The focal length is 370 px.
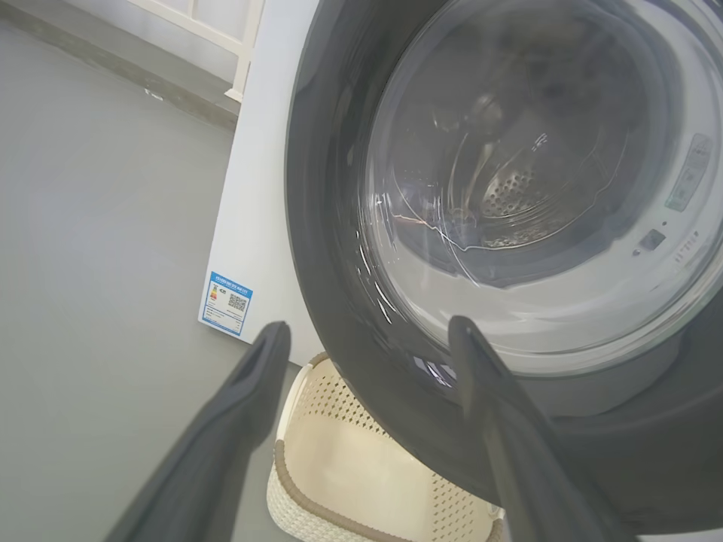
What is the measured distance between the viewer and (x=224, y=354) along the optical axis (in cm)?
60.2

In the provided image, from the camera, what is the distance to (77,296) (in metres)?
0.56

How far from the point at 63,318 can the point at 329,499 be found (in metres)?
0.46

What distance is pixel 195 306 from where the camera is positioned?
25.78 inches

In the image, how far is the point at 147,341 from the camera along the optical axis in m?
0.56

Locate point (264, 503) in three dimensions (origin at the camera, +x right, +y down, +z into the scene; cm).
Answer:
(-12.3, 29.5, 45.2)

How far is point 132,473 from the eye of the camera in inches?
16.60

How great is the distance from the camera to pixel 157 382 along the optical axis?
519 millimetres

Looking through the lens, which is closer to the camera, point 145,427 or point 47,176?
point 145,427

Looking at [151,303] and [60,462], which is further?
[151,303]

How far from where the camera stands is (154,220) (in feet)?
2.49

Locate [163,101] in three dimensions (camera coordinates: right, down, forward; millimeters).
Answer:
(-596, -512, 1135)

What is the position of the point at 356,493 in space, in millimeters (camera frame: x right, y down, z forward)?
(-7, 330, 524)

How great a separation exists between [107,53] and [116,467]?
1169 mm

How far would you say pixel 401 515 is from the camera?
515mm

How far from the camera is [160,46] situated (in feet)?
3.99

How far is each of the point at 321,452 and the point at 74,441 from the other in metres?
0.32

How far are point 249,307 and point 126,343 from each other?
0.18 metres

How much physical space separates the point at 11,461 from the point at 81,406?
3.39 inches

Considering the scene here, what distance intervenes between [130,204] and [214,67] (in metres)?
0.69
